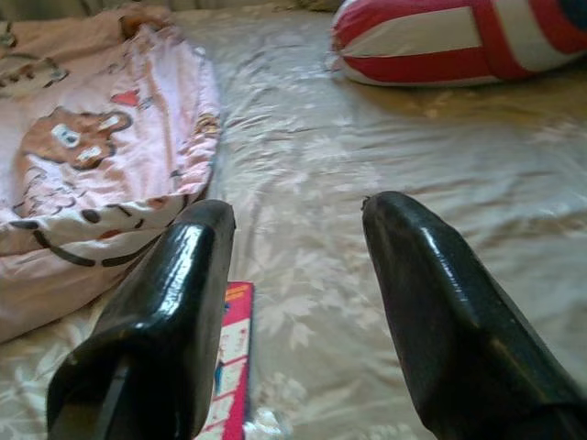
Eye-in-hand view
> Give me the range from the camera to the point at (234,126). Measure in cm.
Depth: 71.2 centimetres.
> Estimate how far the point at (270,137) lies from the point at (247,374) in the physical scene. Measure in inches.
Looks like 17.5 inches.
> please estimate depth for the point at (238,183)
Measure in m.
About 0.587 metres from the camera.
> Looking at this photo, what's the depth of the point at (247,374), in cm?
The camera is 36.5 centimetres from the point at (247,374).
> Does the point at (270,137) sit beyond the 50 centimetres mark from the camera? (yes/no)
yes
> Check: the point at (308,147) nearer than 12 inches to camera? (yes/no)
no
